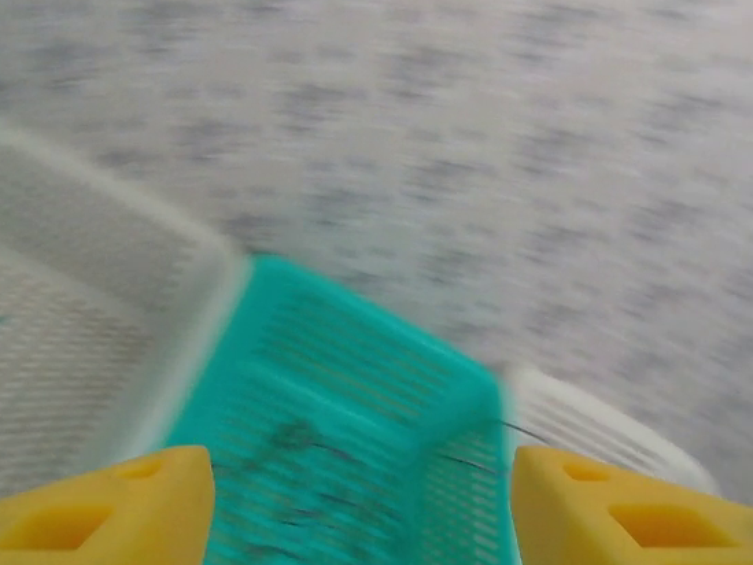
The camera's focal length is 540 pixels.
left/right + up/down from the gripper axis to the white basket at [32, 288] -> 27.1 cm left, 13.0 cm down.
